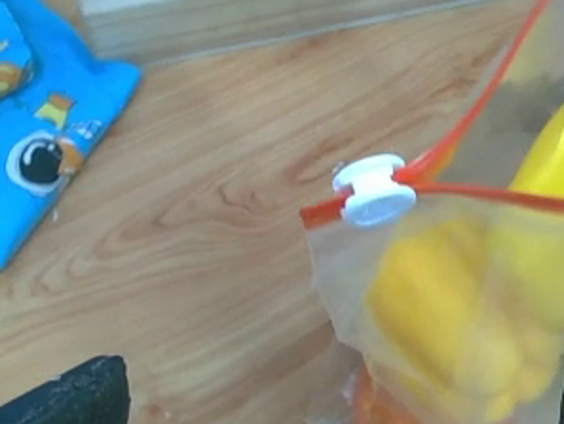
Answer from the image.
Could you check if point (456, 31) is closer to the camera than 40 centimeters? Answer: No.
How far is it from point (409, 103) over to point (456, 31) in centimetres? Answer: 7.4 centimeters.
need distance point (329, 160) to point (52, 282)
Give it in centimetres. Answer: 17.4 centimeters.
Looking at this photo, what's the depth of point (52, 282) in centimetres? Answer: 40.9 centimeters.
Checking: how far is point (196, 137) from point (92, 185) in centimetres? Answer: 6.8 centimeters.
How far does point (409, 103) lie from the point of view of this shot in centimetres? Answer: 48.1 centimeters.
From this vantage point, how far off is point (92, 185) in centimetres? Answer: 44.1 centimeters.
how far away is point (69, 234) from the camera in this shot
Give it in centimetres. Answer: 42.4 centimeters.
